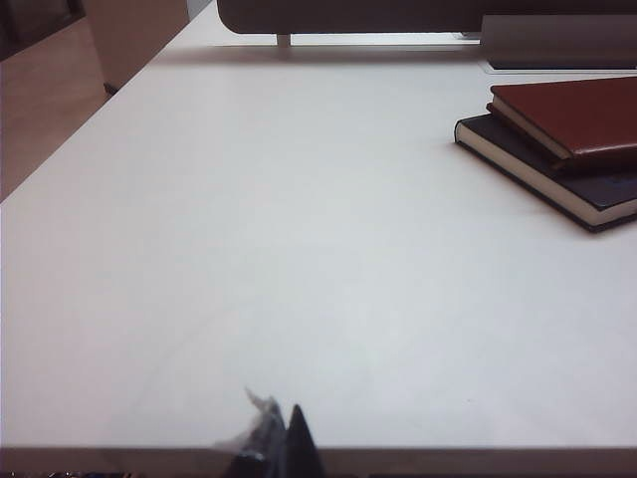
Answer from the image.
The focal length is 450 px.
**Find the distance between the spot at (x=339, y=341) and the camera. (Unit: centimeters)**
It's roughly 26.5 cm from the lens.

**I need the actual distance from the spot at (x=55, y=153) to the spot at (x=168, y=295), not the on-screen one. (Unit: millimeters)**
268 mm or so.

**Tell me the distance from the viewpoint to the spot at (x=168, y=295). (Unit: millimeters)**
I'd say 297 mm.

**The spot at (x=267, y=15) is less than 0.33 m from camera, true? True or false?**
false

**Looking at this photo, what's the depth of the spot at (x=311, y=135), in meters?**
0.487 m from the camera.

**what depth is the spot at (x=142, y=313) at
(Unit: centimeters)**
It's about 28.5 cm away.

